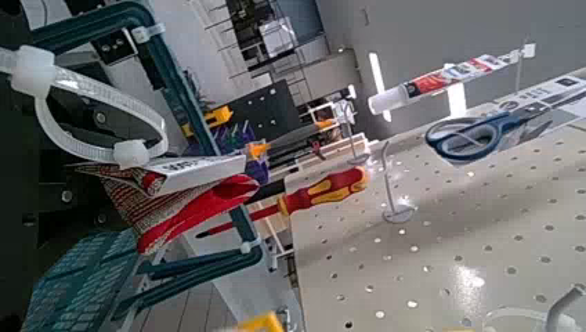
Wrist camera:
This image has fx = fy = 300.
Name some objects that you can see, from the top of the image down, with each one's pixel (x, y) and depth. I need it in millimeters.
white zip tie: [141, 35], 170 mm
white red tube: [436, 82], 454 mm
blue scissors: [463, 139], 302 mm
red yellow screwdriver: [336, 187], 316 mm
white zip tie: [246, 246], 236 mm

